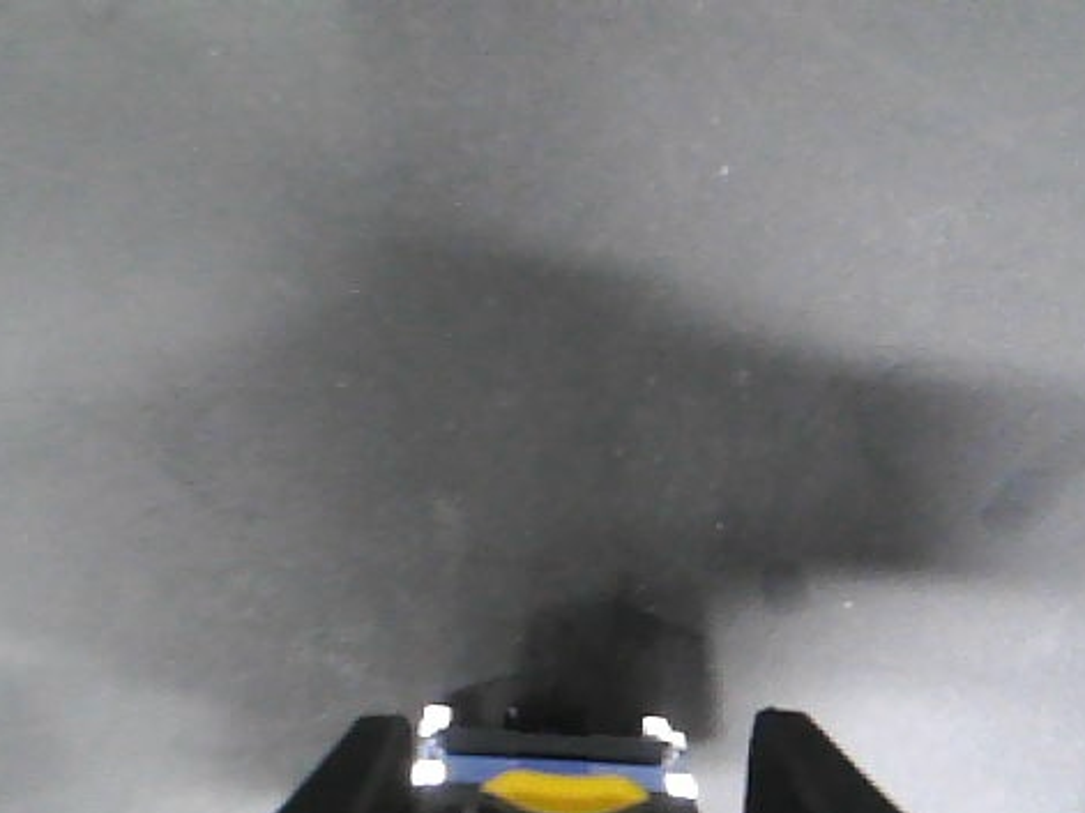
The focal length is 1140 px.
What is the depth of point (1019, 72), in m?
0.140
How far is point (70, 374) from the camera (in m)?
0.139
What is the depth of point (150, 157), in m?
0.136
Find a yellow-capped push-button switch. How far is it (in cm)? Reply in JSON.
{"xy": [551, 795], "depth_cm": 10.8}
